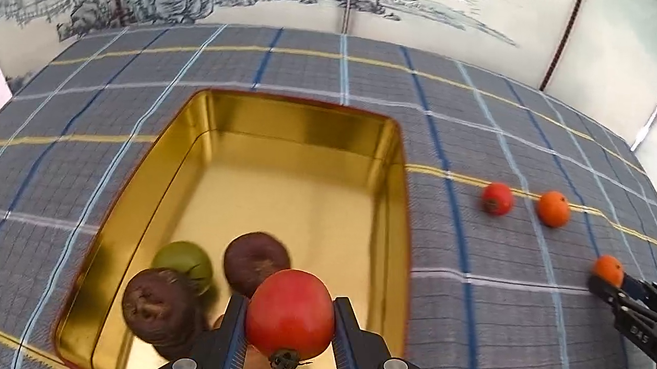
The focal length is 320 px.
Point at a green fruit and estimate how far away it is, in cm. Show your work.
Position in the image: (185, 263)
Endpoints: (160, 248), (212, 277)
Size in the image = sqrt((212 - 160)^2 + (277 - 248)^2) = 60 px
True size ≈ 3.5 cm
Depth = focal length * true size / size in the image = 320 * 3.5 / 60 = 18.7 cm
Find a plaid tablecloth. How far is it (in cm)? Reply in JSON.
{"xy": [470, 328], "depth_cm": 19.1}
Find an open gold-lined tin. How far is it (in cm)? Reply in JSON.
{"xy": [397, 161], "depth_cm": 23.0}
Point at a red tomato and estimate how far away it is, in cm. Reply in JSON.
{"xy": [290, 320], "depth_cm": 9.8}
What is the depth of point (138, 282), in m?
0.15
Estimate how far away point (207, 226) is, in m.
0.23
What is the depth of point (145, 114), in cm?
31.2
